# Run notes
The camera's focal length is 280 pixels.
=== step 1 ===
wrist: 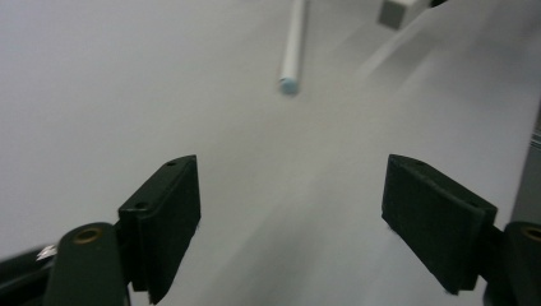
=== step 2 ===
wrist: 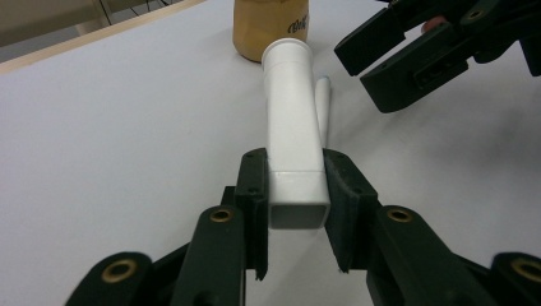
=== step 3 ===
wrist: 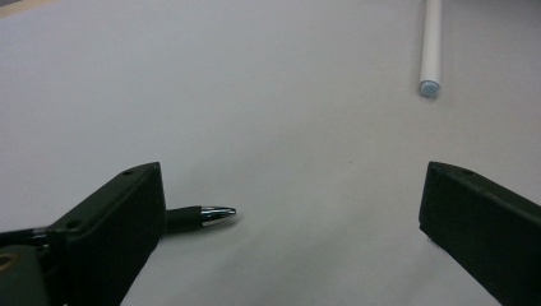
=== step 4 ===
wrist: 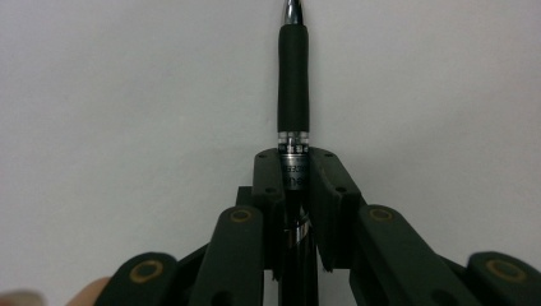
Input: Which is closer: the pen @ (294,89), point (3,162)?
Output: The pen @ (294,89).
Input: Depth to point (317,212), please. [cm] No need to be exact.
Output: 8 centimeters.
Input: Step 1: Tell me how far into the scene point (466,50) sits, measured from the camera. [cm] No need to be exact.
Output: 23 centimeters.
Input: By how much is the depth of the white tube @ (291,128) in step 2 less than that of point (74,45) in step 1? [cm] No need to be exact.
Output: 15 centimeters.
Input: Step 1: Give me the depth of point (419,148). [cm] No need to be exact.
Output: 17 centimeters.
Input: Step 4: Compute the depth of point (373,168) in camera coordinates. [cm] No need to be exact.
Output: 11 centimeters.
